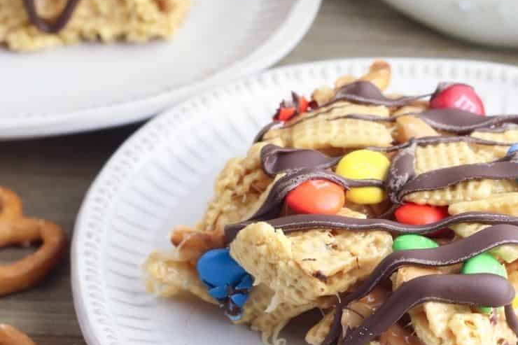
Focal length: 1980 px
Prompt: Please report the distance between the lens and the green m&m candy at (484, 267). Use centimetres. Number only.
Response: 40.6

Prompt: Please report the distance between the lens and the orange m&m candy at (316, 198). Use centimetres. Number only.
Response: 42.0

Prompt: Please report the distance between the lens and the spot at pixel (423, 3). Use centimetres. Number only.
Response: 56.5

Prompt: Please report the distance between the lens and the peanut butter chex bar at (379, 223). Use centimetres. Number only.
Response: 41.7

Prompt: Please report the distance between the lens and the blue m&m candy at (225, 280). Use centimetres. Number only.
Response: 42.8

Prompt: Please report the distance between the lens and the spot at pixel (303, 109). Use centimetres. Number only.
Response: 46.3

